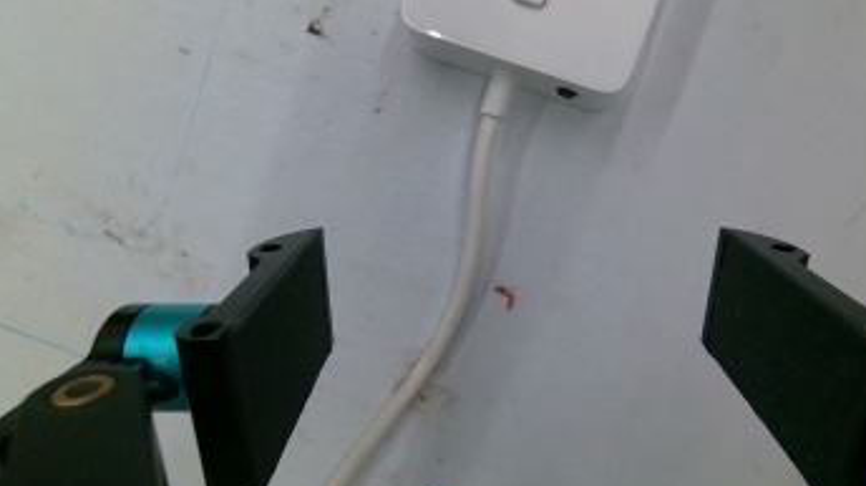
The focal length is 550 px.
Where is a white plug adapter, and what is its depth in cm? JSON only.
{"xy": [539, 13], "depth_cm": 19.0}
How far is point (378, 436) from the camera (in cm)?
23.0
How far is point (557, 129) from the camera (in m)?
0.221
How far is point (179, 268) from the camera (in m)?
0.236
